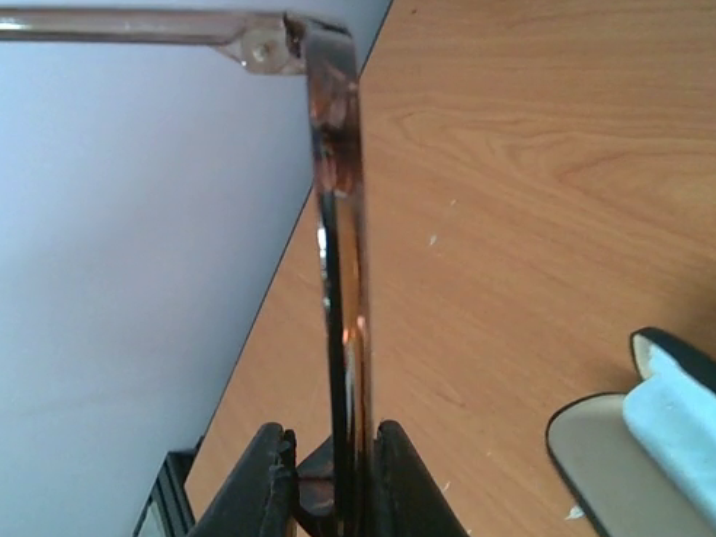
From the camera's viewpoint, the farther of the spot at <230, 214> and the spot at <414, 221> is the spot at <230, 214>.
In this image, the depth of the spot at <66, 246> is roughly 61.2 centimetres.
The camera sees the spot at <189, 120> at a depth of 62.5 centimetres.
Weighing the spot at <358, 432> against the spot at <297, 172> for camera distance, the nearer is the spot at <358, 432>.
